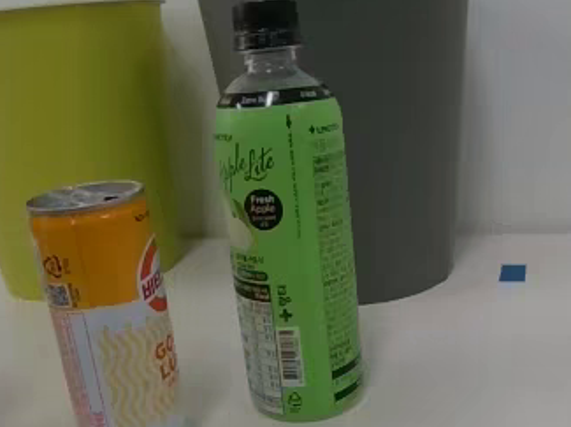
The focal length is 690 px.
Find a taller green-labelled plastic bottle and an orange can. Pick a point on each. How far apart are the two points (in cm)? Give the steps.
Taller green-labelled plastic bottle: pixel (292, 224), depth ≈ 32.3 cm
Orange can: pixel (111, 324), depth ≈ 30.2 cm
Difference across the image ≈ 9.1 cm
Depth difference = 32.3 − 30.2 = 2.1 cm
Straight-line distance = √(difference across the image² + depth difference²) = √(9.1² + 2.1²) = 9.3 cm
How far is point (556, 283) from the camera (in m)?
0.509
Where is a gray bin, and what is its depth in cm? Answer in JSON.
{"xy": [378, 118], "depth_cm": 45.3}
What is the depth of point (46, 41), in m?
0.491
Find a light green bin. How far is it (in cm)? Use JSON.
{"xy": [51, 134], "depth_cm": 52.2}
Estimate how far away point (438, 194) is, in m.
0.501
